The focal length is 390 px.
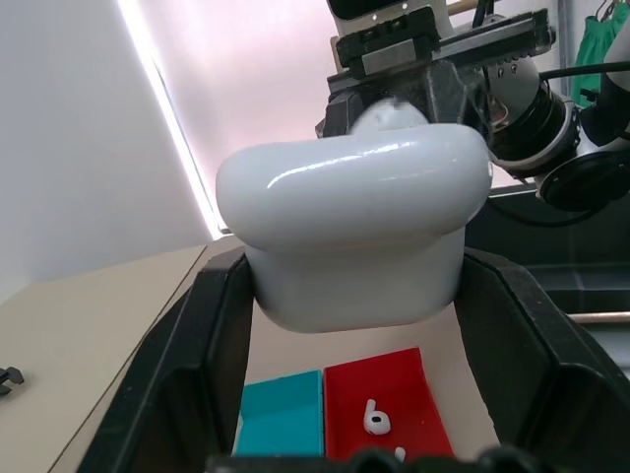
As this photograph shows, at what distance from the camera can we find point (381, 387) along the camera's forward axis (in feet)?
0.928

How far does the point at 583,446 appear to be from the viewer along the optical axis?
0.198 feet

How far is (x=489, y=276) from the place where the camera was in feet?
0.258

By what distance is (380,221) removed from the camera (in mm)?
70

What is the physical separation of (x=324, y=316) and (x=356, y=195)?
36mm

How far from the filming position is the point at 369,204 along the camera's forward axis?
69 mm

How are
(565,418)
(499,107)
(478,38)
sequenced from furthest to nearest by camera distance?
1. (499,107)
2. (478,38)
3. (565,418)

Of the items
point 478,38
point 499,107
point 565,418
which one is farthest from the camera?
point 499,107

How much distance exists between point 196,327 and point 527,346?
5.6 centimetres

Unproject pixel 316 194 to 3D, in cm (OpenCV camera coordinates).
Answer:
(0.0, -0.8, 6.9)

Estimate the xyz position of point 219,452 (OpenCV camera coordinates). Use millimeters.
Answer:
(-17, 39, 69)

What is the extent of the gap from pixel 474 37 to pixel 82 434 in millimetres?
401

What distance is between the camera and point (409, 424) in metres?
0.252

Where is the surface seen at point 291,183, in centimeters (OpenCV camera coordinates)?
(-0.4, -1.0, 6.9)

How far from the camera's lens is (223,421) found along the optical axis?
68mm

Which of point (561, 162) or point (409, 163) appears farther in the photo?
point (561, 162)

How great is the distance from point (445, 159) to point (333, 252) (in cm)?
3.0

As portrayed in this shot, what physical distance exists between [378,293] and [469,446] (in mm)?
195

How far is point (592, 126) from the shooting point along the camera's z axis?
0.280 metres

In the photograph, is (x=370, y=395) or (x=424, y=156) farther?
(x=370, y=395)

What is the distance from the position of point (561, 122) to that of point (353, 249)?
26.7 centimetres

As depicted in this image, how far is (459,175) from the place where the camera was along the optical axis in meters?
0.068
